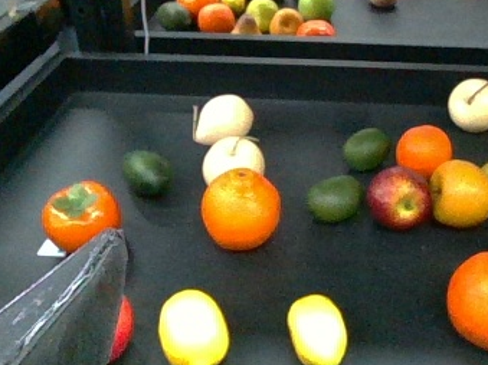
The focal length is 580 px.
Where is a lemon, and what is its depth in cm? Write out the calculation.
Pixel: (317, 331)
Edges: (291, 343), (345, 325)
Span in the image = sqrt((345 - 291)^2 + (343 - 325)^2) = 57 px
Real span ≈ 5.7 cm
Distance from the camera = focal length * real span / span in the image = 580 * 5.7 / 57 = 58.0 cm
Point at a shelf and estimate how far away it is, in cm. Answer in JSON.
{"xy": [6, 158], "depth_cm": 86.0}
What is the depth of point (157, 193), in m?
0.785
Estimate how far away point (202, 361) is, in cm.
54.9
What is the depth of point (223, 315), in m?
0.625
